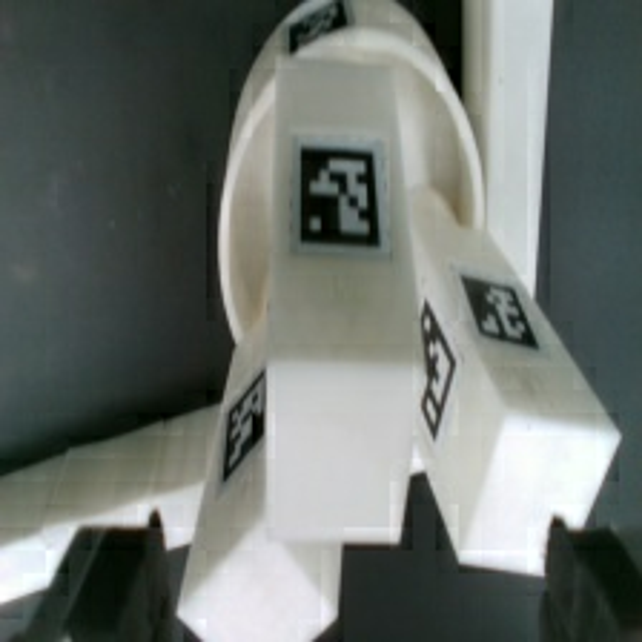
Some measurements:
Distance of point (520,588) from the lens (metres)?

0.297 m.

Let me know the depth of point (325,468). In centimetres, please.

10.8 cm.

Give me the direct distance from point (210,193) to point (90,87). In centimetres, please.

5.0 cm.

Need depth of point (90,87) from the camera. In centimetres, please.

17.5 cm.

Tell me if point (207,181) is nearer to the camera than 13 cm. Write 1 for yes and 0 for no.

0

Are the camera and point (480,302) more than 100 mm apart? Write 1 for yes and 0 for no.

1

